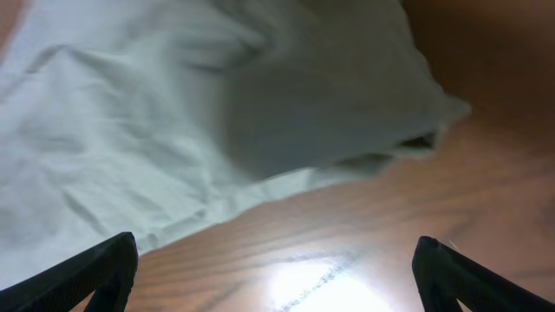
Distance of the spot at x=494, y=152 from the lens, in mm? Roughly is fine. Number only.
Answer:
211
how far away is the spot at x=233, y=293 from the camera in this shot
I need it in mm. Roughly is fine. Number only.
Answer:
247
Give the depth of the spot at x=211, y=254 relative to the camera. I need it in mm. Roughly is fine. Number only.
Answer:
251
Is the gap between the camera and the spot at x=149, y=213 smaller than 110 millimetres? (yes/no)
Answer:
no
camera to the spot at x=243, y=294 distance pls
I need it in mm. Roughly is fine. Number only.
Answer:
245
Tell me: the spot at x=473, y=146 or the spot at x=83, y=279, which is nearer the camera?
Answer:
spot at x=83, y=279
